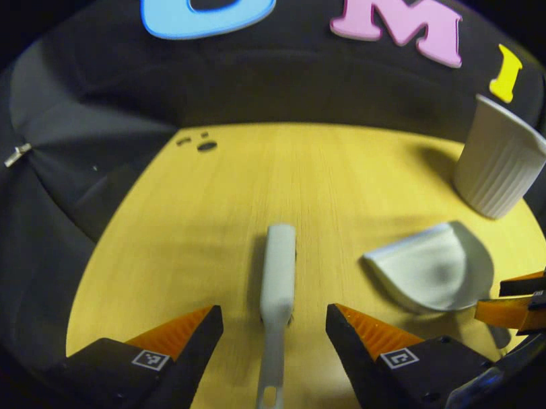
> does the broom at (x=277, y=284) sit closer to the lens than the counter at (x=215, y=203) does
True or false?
True.
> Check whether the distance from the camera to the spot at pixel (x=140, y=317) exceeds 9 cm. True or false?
True.
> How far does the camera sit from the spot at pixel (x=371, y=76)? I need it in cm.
39.5 cm.
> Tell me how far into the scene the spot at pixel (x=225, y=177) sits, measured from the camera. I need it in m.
0.425 m.
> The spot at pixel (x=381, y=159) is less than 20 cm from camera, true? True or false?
False.
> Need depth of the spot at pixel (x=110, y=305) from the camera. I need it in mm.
223 mm.
